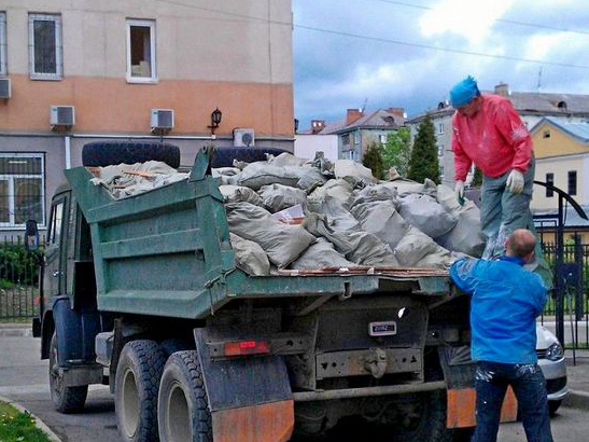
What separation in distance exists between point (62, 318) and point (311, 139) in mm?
46943

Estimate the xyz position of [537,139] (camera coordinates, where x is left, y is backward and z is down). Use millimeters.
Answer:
(-13426, -55027, -4486)

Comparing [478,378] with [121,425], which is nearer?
[478,378]

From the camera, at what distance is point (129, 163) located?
9.81m

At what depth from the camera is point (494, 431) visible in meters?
6.40

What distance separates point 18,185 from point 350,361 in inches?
832

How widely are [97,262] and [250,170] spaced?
2.01 meters

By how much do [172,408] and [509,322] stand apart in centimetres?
258

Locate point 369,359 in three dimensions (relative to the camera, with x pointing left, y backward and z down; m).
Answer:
(-0.53, -7.01, 0.97)

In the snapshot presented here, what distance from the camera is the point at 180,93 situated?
27.4 meters

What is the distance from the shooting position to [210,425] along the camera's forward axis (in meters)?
6.72

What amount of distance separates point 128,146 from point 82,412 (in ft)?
9.80

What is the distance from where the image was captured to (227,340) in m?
6.69

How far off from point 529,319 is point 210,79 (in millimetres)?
22198

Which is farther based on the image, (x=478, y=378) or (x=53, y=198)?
(x=53, y=198)

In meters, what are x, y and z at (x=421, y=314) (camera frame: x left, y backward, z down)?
(-0.92, -7.22, 0.67)

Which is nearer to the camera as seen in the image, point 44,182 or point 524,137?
point 524,137

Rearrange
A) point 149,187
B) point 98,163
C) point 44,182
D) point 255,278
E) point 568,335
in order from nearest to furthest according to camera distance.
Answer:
point 255,278 → point 149,187 → point 98,163 → point 568,335 → point 44,182

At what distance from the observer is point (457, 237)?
24.6ft

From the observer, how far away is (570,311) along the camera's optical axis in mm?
18862

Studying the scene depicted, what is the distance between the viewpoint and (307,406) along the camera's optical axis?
708cm

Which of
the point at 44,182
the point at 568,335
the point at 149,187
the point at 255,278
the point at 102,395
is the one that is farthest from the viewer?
the point at 44,182

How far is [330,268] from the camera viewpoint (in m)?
6.49
